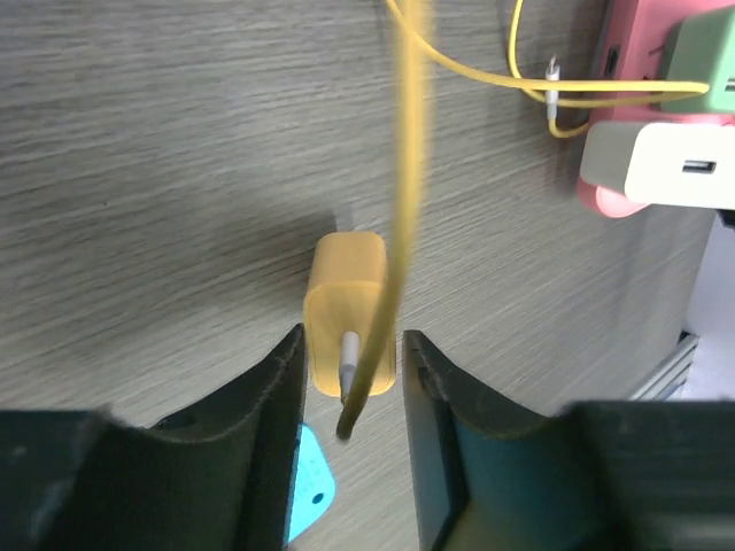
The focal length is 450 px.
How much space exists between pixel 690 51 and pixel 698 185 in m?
0.061

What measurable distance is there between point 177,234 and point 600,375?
1.310 ft

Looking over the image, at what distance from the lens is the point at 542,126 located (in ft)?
0.777

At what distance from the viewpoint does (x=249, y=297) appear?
0.168 meters

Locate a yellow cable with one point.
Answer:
[403,172]

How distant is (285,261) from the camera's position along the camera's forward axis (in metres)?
0.172

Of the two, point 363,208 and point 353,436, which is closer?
point 363,208

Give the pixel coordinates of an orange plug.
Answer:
(350, 304)

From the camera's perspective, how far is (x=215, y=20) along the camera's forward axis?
0.424 feet

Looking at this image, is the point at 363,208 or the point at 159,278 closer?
the point at 159,278

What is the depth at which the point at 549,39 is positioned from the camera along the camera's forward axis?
8.53 inches

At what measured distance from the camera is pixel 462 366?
27.0cm

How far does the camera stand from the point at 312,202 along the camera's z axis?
17.0cm

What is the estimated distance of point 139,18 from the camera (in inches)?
4.66

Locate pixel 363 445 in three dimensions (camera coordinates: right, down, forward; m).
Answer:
(-0.003, 0.089, 0.240)

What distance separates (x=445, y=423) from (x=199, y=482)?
0.040 m

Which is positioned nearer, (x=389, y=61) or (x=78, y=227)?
(x=78, y=227)

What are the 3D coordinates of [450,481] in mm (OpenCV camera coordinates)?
(13, 32, 70)

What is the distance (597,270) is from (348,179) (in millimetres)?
243
